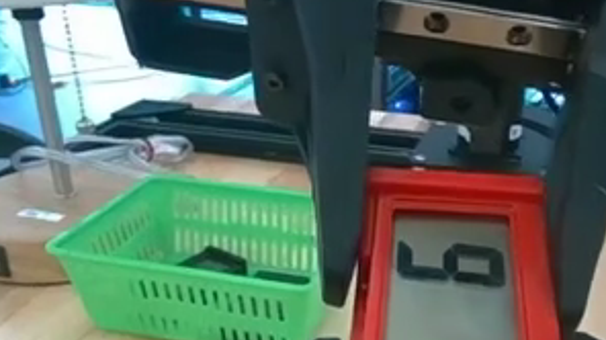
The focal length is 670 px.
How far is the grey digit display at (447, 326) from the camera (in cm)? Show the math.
Actual size ≈ 2.2 cm
Edges: (383, 324), (516, 330)
Apparent size = sqrt((516 - 383)^2 + (330 - 324)^2) = 133 px
Depth = focal length * actual size / apparent size = 670 * 2.2 / 133 = 11.1 cm
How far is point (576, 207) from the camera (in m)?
0.118
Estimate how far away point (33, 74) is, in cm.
42.8
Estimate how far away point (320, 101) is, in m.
0.125
